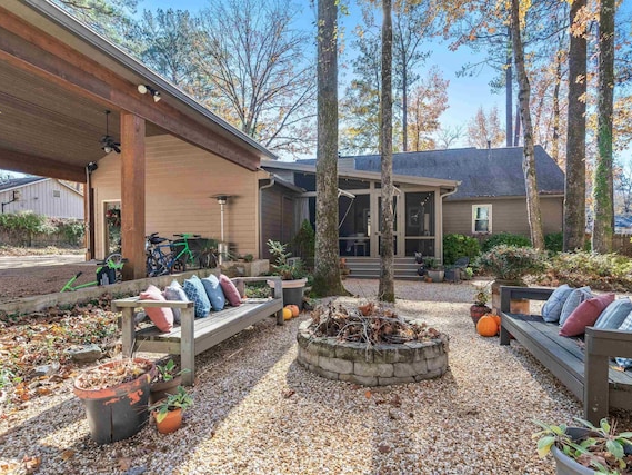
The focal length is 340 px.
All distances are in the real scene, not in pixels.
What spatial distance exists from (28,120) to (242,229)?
16.5 feet

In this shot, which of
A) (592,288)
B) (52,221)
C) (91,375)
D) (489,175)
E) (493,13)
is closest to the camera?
(91,375)

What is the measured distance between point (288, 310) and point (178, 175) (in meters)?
6.18

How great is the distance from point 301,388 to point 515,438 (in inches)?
58.2

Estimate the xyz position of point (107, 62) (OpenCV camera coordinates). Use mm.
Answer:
(-2810, -2345, 4530)

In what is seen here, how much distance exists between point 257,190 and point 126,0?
9.01m

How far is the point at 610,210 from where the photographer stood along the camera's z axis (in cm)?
857

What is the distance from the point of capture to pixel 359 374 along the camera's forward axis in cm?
279

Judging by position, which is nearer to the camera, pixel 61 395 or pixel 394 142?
pixel 61 395

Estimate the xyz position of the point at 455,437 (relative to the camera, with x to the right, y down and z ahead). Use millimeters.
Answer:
(842, 1205, 2071)

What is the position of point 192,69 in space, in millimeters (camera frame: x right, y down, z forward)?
(-5714, -7759, 15661)

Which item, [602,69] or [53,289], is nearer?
[53,289]

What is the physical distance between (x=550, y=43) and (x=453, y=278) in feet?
37.6

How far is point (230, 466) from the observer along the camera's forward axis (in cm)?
180

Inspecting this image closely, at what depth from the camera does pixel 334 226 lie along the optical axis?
21.8 ft

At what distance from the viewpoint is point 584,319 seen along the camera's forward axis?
279 cm

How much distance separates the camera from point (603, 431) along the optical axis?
1401mm

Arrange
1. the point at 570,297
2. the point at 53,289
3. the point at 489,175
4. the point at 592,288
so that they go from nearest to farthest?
the point at 570,297 → the point at 53,289 → the point at 592,288 → the point at 489,175

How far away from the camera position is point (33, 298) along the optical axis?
13.7ft

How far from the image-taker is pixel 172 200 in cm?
952

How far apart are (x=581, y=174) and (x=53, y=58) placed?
11551 millimetres

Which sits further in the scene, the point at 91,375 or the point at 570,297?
the point at 570,297

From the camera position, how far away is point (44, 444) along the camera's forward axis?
2.00m
